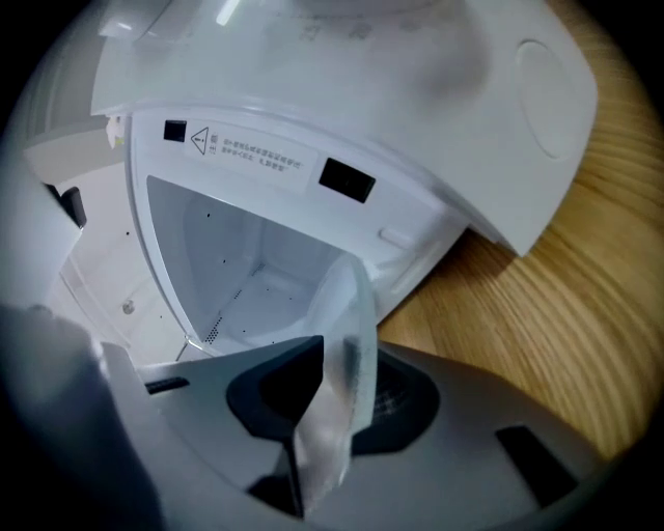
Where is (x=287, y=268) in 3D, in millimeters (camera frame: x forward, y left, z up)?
(395, 124, -18)

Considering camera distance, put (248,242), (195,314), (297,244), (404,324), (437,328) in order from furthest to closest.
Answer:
(297,244), (248,242), (195,314), (404,324), (437,328)

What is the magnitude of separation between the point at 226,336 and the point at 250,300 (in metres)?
0.094

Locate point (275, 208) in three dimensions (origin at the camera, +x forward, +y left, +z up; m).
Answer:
(0.069, 0.028, 0.025)

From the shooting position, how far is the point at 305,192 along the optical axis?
63 mm

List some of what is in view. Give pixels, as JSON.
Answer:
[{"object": "plate", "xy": [340, 331]}]

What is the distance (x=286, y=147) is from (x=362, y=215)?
4.2 centimetres

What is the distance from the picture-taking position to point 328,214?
0.068m

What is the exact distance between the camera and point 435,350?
0.076 meters

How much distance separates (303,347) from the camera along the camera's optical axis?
82 mm

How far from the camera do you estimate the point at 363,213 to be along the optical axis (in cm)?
6.6

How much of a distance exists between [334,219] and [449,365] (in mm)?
86

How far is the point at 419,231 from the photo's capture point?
0.068 meters

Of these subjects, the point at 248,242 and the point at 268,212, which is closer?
the point at 268,212

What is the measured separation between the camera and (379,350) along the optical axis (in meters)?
0.081

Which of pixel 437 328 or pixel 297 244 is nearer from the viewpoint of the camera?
pixel 437 328

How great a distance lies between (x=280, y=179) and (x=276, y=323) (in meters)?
0.312

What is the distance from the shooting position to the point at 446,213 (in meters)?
0.061
